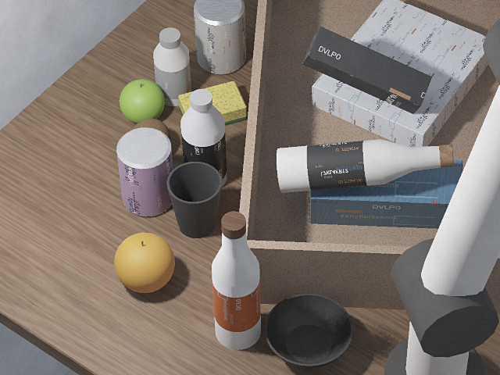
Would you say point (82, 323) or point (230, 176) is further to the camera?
point (230, 176)

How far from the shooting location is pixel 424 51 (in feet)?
8.356

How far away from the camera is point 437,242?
2.002 meters

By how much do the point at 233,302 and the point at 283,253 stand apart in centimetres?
9.6

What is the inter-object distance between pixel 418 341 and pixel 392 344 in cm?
16.5

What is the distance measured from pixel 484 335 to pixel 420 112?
493 millimetres

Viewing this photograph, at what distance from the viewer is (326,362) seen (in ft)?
7.257

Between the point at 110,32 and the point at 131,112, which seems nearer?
the point at 131,112

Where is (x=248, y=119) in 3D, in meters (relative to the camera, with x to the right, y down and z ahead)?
(-0.002, -0.092, 2.367)

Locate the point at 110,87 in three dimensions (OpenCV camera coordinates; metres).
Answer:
(-0.206, -0.147, 2.574)

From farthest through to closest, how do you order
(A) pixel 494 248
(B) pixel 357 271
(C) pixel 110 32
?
(C) pixel 110 32 → (B) pixel 357 271 → (A) pixel 494 248

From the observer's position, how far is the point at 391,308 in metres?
2.308

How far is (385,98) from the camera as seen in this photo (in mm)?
2454

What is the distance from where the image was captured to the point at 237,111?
250.6cm

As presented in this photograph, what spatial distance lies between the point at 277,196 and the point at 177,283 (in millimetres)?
200

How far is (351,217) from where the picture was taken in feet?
7.800

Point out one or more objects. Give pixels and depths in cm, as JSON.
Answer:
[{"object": "bottle", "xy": [204, 133], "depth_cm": 235.0}, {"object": "can", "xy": [220, 35], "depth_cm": 251.9}]

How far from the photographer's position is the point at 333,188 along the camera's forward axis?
7.636ft
